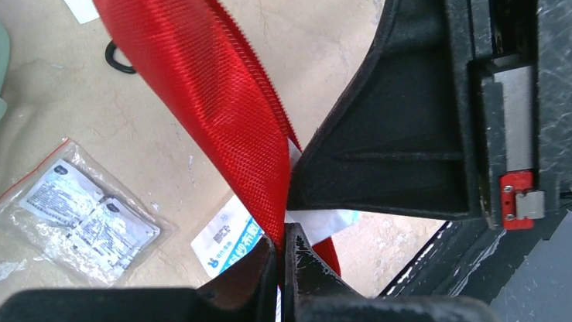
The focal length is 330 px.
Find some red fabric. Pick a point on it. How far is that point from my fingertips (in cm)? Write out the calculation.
Where the fingertips would meet: at (287, 230), depth ≈ 14.8 cm
Red fabric: at (170, 25), depth ≈ 8.3 cm
Forward = object depth - fingertip depth = 8.3 - 14.8 = -6.5 cm
Right of the fingertips ≈ -2.6 cm
Down from the fingertips ≈ -6.2 cm
Straight-line distance = √(forward² + right² + down²) = √((-6.5)² + (-2.6)² + (-6.2)²) = 9.4 cm
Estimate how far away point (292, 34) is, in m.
0.370
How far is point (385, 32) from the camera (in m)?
0.094
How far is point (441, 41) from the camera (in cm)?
9.4
